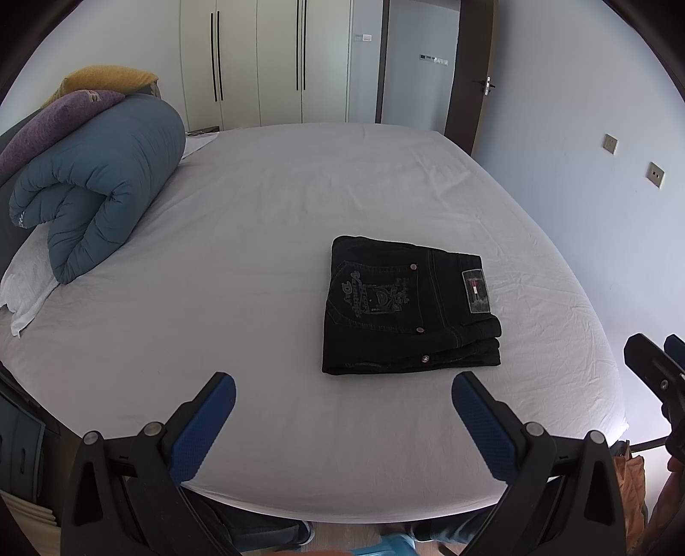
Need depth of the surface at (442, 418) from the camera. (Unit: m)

Looks like 0.267 m.

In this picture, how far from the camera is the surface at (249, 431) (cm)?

25.0 cm.

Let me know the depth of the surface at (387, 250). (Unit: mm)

The depth is 432 mm.

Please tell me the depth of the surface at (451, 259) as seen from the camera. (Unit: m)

Looks like 0.416 m.

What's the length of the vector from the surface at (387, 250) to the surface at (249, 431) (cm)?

About 33.9 cm apart.

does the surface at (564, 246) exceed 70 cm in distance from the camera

Yes.

